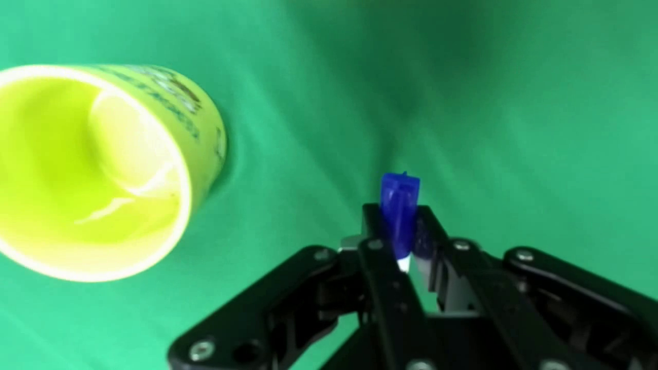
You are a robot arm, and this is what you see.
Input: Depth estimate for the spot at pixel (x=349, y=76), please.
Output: 0.232 meters
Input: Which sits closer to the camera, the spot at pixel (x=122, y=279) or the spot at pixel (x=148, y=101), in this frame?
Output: The spot at pixel (x=148, y=101)
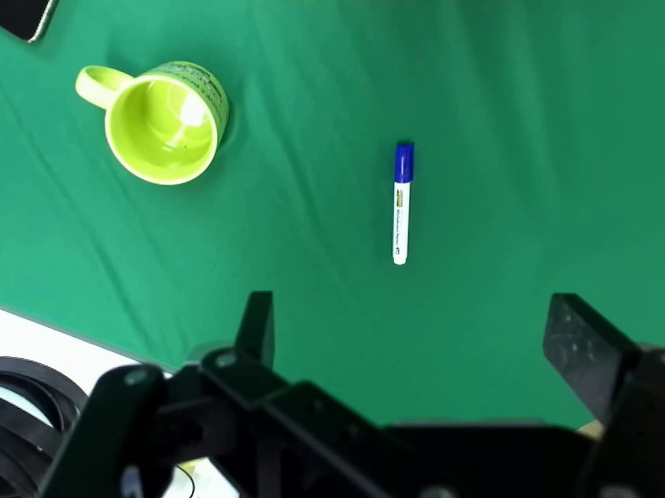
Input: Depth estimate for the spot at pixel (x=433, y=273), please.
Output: 0.586 meters
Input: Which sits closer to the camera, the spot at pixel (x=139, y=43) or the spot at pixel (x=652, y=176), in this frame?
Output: The spot at pixel (x=139, y=43)
